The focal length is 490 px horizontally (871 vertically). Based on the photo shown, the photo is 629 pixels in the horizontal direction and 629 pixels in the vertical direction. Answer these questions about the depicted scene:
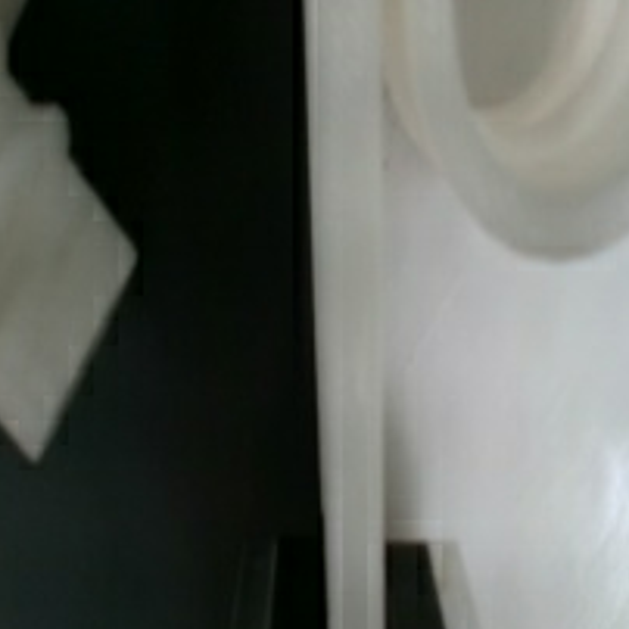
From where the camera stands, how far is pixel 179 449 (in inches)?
3.43

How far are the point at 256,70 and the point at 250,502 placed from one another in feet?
0.14

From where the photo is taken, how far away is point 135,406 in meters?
0.09

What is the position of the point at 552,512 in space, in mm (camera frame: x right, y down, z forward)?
(44, 21, 91)

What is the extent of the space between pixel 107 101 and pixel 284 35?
0.090 ft

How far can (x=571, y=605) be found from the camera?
95 mm

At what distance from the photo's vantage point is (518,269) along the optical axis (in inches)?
3.24

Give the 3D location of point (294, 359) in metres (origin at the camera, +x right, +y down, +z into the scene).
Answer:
(-0.003, 0.004, 0.075)

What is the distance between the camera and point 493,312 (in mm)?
83

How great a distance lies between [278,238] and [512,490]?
0.05m

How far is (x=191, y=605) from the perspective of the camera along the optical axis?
0.306 ft

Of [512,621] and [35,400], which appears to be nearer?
[35,400]

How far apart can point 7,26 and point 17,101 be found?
0.053ft

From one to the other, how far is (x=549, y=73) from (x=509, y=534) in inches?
1.85

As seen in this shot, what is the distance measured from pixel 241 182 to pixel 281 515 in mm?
31

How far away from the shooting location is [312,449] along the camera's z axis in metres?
0.07

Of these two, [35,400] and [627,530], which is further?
[627,530]

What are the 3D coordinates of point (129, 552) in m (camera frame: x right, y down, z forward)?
(-0.034, 0.025, 0.091)

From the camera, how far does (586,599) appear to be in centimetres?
9.5

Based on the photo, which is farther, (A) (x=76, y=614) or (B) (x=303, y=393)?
(A) (x=76, y=614)

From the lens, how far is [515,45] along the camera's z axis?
2.93 inches
